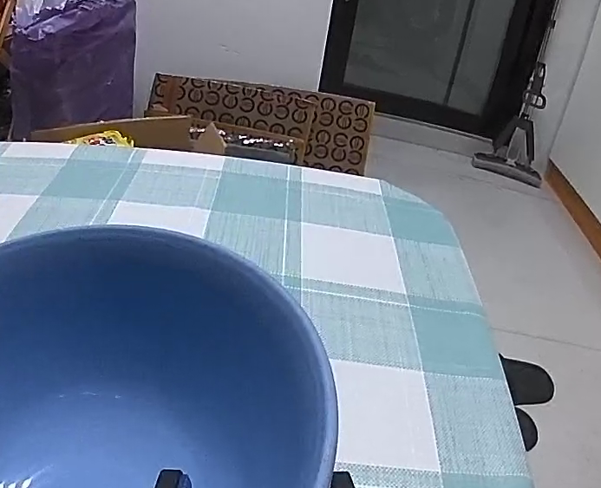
Between the rounded table located at [412, 313] and the surface at [580, 69], the one closer to the camera is the rounded table located at [412, 313].
Between the glossy blue ceramic bowl located at [74, 417] and the purple plastic bag located at [74, 53], the one closer to the camera is the glossy blue ceramic bowl.
Between the surface at [3, 171] and the surface at [26, 137], the one closer to the camera is the surface at [3, 171].
Between the surface at [352, 116] and the surface at [205, 145], the one closer to the camera is the surface at [205, 145].
Between the surface at [504, 47] and the surface at [78, 413], the one closer to the camera is the surface at [78, 413].
The segment joining the rounded table located at [412, 313] and the glossy blue ceramic bowl located at [74, 417] has a length of 9.5 inches.
The direct distance between the purple plastic bag located at [74, 53] and the surface at [205, 145] works out to 11.8 inches.
